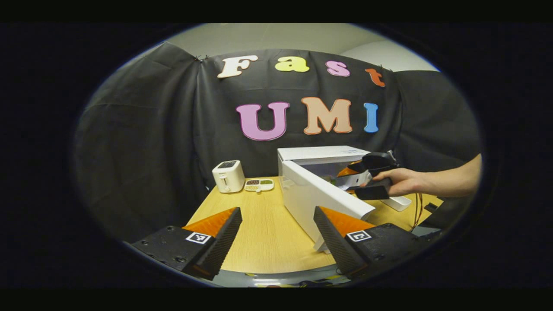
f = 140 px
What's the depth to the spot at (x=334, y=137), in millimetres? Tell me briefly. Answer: It's roughly 824 mm from the lens.
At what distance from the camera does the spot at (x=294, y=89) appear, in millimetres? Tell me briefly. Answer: 730 mm.
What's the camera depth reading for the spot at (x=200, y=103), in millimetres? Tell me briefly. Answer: It's about 701 mm away.
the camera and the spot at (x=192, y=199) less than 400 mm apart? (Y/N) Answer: N
